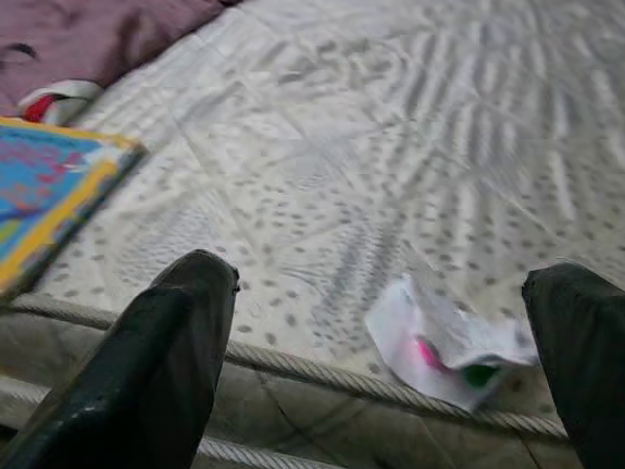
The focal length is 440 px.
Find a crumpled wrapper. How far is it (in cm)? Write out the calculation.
Location: (450, 346)
Opposite edges: (372, 304), (506, 374)
Apparent size = √((506 - 372)² + (374 - 304)²) = 151 px
Physical size ≈ 8.5 cm
Depth = focal length · physical size / apparent size = 440 · 8.5 / 151 = 24.8 cm
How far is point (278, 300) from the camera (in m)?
0.286
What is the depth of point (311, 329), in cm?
27.2
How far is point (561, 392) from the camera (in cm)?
8.8
